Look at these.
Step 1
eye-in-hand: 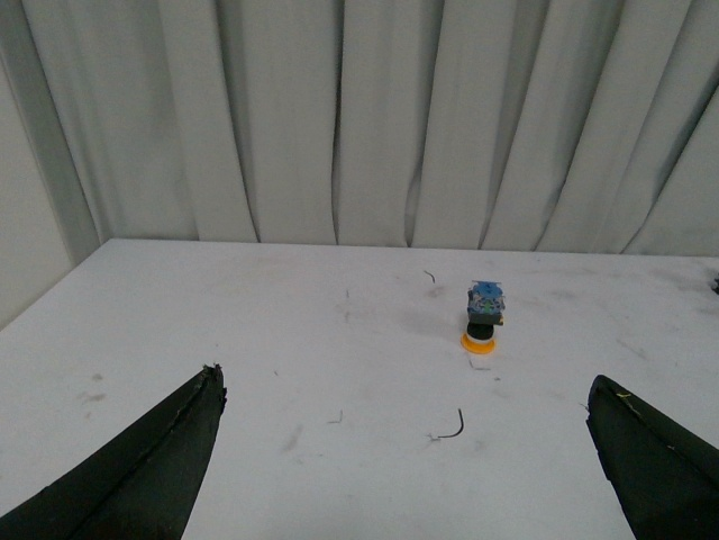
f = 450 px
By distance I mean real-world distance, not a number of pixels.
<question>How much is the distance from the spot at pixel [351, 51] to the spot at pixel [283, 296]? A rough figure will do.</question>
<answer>About 31 centimetres</answer>
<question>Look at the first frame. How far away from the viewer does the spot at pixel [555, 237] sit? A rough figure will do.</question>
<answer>About 68 centimetres</answer>
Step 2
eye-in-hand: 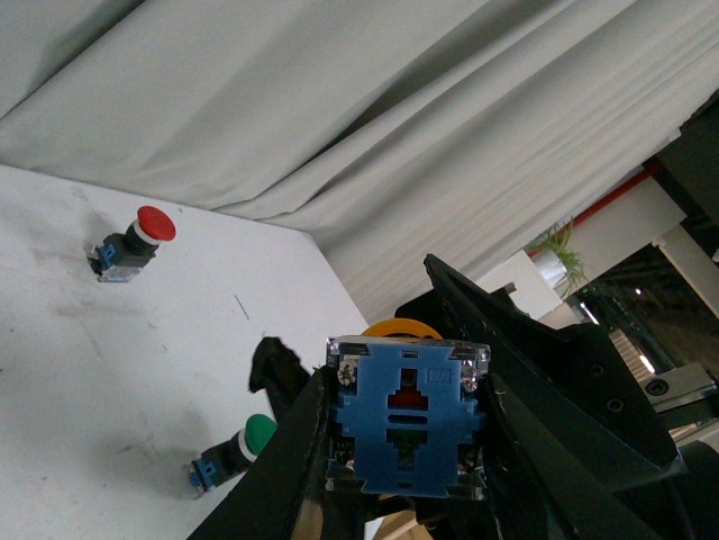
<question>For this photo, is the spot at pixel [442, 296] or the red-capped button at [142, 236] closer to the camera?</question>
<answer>The spot at pixel [442, 296]</answer>
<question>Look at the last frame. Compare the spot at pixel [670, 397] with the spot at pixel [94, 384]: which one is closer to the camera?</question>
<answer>The spot at pixel [670, 397]</answer>
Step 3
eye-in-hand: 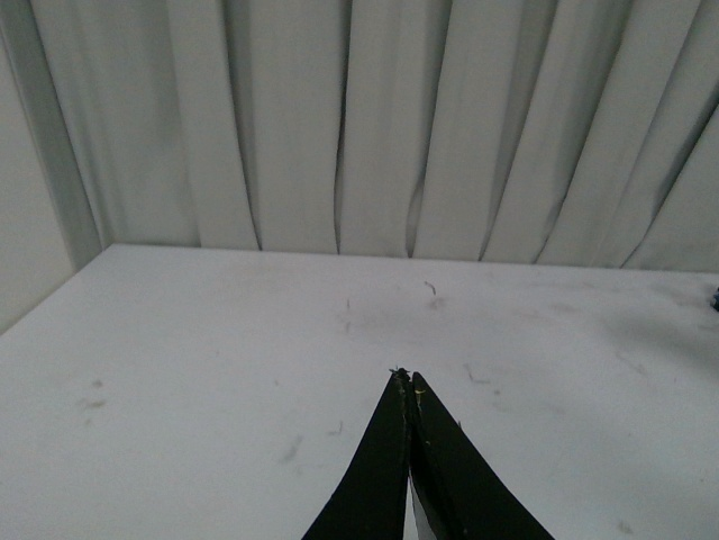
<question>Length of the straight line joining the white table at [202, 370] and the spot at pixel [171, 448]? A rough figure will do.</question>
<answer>About 10 centimetres</answer>
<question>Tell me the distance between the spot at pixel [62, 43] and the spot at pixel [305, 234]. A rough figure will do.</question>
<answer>About 38 centimetres</answer>
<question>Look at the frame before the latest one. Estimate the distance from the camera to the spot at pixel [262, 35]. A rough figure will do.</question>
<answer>About 39 centimetres</answer>
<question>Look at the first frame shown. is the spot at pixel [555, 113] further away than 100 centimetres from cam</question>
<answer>No</answer>
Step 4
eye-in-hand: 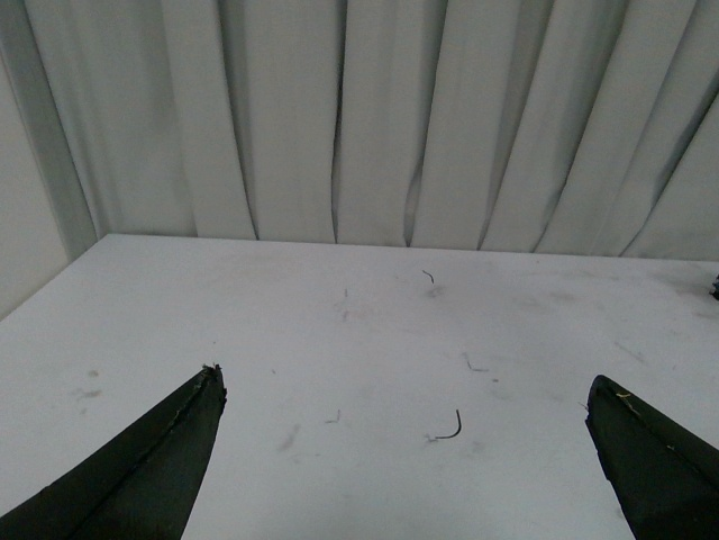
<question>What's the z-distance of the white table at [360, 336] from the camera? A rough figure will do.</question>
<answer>About 52 centimetres</answer>
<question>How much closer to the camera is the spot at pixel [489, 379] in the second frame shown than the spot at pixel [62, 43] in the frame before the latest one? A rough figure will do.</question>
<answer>45 centimetres</answer>
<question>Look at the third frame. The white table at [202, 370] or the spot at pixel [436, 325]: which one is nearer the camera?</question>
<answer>The white table at [202, 370]</answer>
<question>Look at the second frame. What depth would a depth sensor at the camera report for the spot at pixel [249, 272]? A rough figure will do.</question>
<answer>About 64 centimetres</answer>
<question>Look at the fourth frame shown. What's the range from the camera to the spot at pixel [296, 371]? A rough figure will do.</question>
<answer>About 46 centimetres</answer>
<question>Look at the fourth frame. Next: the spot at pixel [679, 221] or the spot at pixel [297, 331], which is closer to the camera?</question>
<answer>The spot at pixel [297, 331]</answer>
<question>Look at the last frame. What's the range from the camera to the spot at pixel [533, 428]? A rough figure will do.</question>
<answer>About 41 centimetres</answer>
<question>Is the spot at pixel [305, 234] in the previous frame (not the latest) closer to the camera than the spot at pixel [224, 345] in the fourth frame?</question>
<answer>No</answer>
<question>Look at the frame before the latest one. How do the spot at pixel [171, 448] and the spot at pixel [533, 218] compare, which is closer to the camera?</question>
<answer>The spot at pixel [171, 448]</answer>
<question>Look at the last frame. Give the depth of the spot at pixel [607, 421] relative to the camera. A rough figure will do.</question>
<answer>About 9 centimetres</answer>
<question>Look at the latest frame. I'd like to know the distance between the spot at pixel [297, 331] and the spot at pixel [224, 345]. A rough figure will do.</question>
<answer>About 8 centimetres</answer>
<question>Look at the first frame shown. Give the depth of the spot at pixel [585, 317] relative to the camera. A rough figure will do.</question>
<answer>About 56 centimetres</answer>
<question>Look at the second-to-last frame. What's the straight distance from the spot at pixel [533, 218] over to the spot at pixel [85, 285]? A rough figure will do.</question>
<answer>About 64 centimetres</answer>
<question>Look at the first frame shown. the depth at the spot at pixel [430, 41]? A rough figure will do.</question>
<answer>About 53 centimetres</answer>
